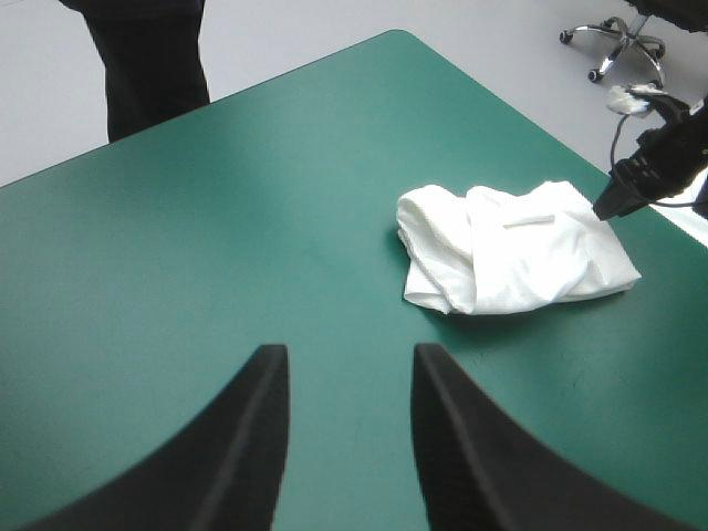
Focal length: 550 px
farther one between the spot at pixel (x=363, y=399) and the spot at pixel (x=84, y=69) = the spot at pixel (x=84, y=69)
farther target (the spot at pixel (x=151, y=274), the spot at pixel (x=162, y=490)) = the spot at pixel (x=151, y=274)
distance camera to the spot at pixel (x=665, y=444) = 552 mm
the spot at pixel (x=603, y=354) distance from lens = 603 mm
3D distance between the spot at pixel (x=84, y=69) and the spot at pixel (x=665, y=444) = 1862 mm
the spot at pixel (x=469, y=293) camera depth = 568 mm
